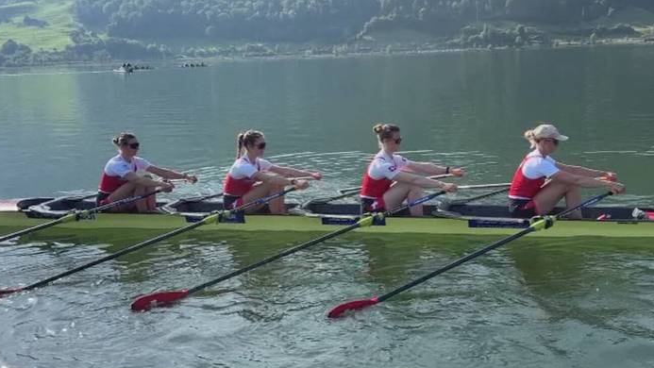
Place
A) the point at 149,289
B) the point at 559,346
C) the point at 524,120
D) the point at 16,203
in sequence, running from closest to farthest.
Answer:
the point at 559,346, the point at 149,289, the point at 16,203, the point at 524,120

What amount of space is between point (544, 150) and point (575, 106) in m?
31.0

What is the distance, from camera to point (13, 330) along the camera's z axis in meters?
11.3

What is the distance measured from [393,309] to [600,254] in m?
4.39

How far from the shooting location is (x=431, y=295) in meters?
11.8

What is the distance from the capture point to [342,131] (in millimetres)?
35853

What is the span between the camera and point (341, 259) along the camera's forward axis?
14.1 m

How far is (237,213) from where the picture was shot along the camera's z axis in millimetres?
15112

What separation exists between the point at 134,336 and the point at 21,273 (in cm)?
458

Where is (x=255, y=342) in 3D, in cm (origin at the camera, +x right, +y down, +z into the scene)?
(-101, 224, 1047)

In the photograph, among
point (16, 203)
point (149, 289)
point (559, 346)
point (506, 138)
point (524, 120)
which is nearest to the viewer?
point (559, 346)

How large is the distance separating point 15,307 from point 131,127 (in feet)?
107

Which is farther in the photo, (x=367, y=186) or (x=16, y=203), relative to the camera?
(x=16, y=203)

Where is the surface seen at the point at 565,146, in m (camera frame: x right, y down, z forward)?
(9.36, -1.46, 28.08)

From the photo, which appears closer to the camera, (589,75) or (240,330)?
(240,330)

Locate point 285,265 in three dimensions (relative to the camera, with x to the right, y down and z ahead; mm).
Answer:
(-781, 1541, 13878)

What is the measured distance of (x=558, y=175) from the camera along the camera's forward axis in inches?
513

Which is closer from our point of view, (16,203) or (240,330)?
(240,330)

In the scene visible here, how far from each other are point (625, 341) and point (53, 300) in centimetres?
905

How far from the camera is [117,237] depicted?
16278mm

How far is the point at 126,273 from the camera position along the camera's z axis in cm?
1398

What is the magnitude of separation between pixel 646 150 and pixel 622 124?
7729mm

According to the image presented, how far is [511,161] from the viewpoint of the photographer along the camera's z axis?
2501 cm
